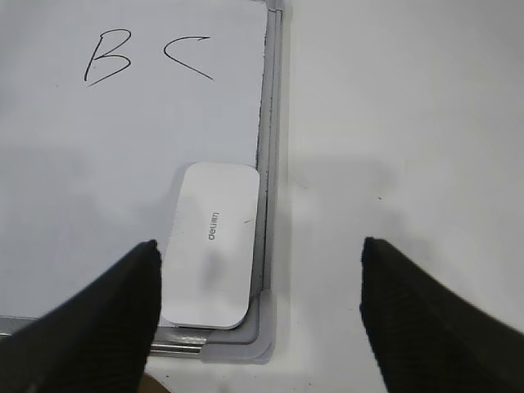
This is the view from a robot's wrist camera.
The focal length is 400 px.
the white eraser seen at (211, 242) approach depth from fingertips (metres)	0.143
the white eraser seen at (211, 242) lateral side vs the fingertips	left
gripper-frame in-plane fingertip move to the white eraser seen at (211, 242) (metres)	0.032 left, 0.084 down
